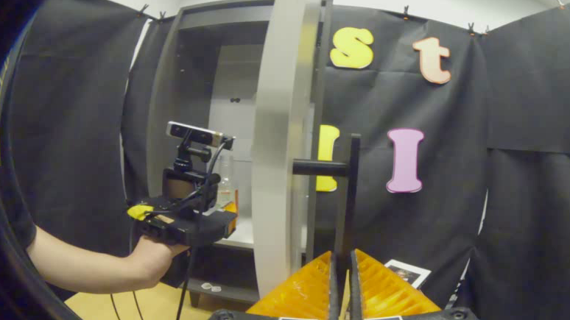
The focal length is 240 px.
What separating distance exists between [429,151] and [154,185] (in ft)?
2.647

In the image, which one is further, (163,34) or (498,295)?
(163,34)

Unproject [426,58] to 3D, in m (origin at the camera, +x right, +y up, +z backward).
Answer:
(0.509, 0.446, -0.689)

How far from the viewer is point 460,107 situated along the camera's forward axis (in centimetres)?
65.5

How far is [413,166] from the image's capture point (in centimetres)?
70.7

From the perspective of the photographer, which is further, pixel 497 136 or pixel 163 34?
pixel 163 34

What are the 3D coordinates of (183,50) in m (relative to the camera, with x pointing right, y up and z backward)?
(-0.235, 0.262, -0.425)

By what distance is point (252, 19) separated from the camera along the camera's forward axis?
0.357m

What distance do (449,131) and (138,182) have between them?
132.4cm

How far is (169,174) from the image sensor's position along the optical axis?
29.0cm

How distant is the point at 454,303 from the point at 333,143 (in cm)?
98.3

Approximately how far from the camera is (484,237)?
0.591 m

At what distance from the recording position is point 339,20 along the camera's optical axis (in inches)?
31.84

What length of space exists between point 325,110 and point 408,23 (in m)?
0.573

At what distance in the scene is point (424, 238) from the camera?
70.1 cm

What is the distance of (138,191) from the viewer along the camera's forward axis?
956 millimetres

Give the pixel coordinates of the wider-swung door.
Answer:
(278, 112)
